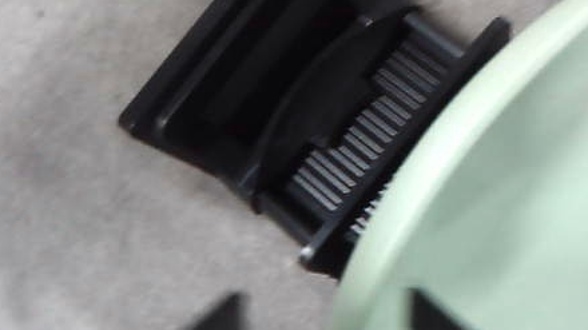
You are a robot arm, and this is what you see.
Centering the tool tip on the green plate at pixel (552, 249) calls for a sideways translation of 5.9 cm right.
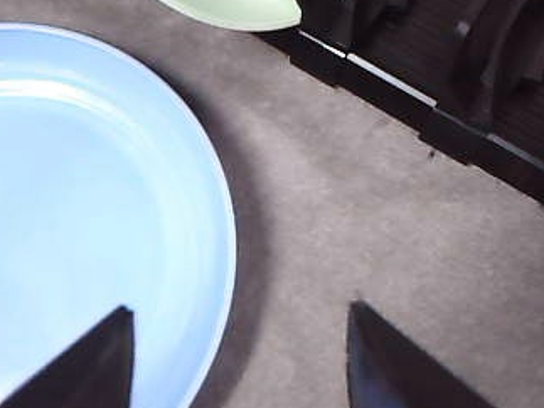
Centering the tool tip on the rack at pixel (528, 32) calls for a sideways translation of 12.1 cm right.
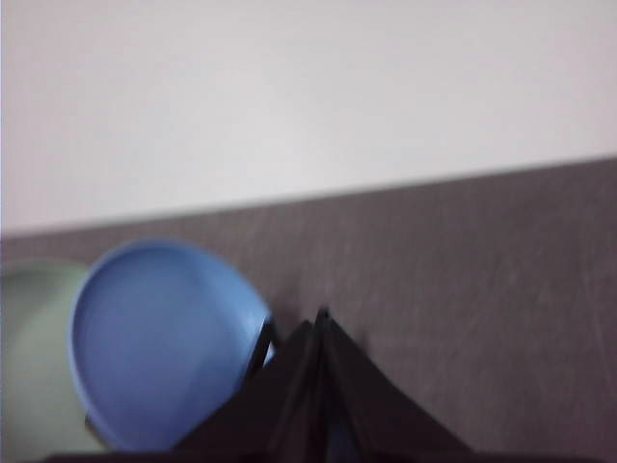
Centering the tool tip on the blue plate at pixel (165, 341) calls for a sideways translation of 12.3 cm left.
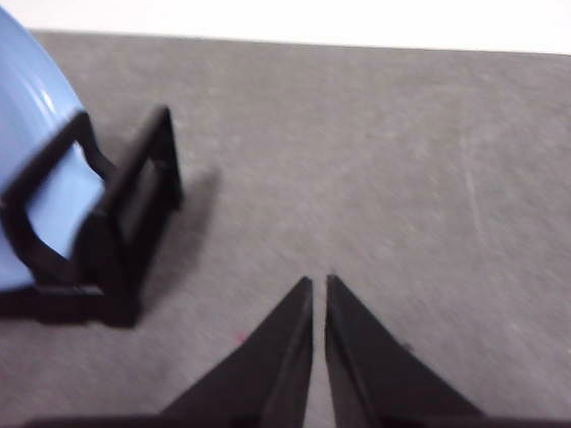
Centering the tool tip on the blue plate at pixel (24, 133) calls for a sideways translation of 19.5 cm left.
